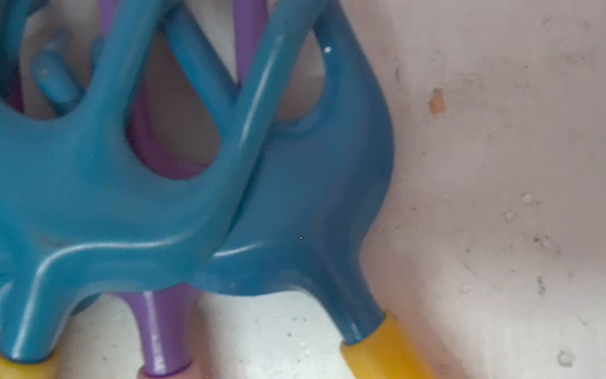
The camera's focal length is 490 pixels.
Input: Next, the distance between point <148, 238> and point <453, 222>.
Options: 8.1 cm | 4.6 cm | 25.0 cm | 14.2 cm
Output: 8.1 cm
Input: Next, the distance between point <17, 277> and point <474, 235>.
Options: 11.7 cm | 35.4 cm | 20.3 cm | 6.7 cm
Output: 11.7 cm
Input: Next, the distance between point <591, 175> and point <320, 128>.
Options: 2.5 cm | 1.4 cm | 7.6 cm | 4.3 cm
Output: 7.6 cm
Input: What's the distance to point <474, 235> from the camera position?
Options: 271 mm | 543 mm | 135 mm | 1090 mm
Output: 135 mm
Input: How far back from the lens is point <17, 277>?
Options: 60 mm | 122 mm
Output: 122 mm
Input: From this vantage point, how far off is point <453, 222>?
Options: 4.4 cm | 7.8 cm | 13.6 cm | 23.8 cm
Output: 13.6 cm
